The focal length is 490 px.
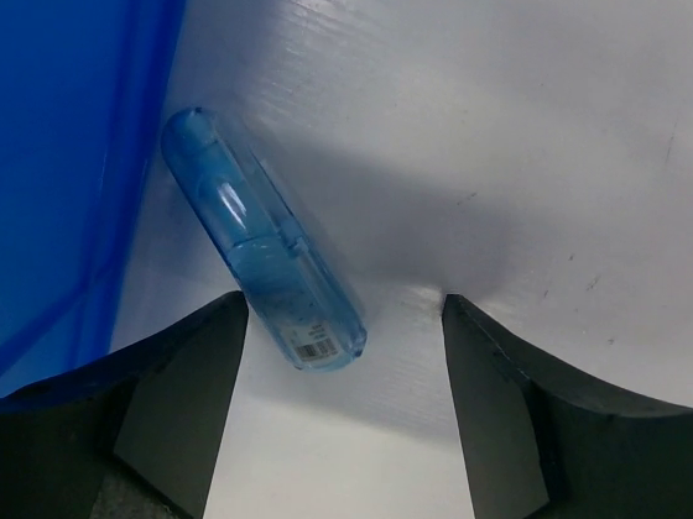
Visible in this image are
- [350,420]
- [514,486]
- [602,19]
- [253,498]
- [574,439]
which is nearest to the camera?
[574,439]

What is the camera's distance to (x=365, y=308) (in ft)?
0.499

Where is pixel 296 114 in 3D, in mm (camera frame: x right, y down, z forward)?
(-13, -38, 126)

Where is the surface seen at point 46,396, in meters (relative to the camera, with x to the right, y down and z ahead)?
(-0.045, 0.021, 0.075)

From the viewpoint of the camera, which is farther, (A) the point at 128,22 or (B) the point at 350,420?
(B) the point at 350,420

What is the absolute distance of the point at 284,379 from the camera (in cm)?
17.0

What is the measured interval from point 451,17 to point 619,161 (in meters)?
0.057

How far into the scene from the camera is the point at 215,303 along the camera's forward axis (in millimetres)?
134

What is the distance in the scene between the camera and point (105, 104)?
0.343 ft

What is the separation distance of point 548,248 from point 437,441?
0.084m

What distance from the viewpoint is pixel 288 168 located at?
0.436 ft

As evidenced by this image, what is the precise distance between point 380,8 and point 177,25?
0.162 feet

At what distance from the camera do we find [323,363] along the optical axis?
15.0 centimetres

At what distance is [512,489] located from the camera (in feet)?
0.265

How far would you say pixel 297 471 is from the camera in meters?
0.192

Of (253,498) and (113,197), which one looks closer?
(113,197)

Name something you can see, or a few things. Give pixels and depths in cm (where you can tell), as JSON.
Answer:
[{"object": "light-blue bar", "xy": [264, 246], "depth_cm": 13.1}, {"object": "tray wall", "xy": [53, 135]}]

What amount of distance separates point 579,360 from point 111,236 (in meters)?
0.147
